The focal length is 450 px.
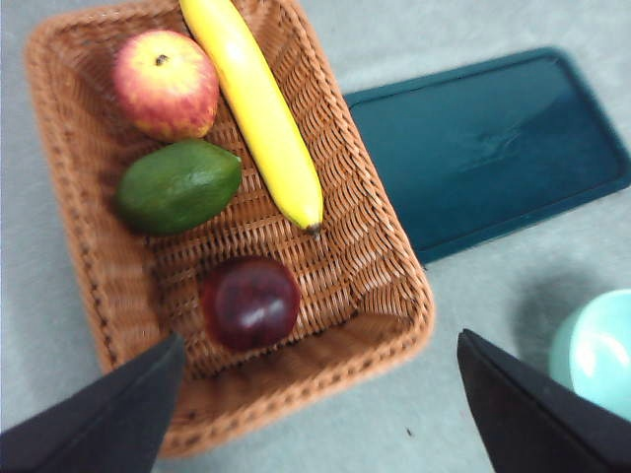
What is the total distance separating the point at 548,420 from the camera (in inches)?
3.16

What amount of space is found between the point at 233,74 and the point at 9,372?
24.5 cm

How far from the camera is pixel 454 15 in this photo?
0.46 m

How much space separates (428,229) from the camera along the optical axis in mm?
371

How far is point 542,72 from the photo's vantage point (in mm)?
451

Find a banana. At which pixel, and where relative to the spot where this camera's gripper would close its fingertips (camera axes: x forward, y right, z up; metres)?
[256, 100], offset (0.195, -0.048, 0.127)

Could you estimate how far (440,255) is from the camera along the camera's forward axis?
0.36 metres

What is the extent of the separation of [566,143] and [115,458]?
0.45m

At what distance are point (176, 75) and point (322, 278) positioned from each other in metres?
0.17

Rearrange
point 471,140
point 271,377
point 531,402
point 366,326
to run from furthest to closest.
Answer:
point 471,140, point 366,326, point 271,377, point 531,402

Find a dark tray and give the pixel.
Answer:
[482,148]

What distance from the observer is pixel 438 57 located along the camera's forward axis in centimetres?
43.5

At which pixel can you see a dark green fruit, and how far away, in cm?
[177, 185], 28.2 cm

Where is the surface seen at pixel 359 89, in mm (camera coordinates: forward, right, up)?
(405, 33, 134)

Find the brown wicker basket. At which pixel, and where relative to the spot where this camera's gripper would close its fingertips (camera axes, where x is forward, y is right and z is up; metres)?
(384, 287), offset (0.186, 0.041, -0.005)

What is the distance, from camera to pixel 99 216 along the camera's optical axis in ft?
0.91

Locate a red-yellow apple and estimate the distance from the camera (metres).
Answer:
[164, 83], 0.285 metres

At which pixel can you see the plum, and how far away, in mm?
[250,303], 261 mm

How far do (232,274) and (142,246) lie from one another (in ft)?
0.28

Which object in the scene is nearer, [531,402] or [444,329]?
[531,402]

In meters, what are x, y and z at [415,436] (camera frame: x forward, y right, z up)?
(0.322, 0.066, -0.143)

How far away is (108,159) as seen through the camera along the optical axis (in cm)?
31.7

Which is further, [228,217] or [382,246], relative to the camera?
[228,217]
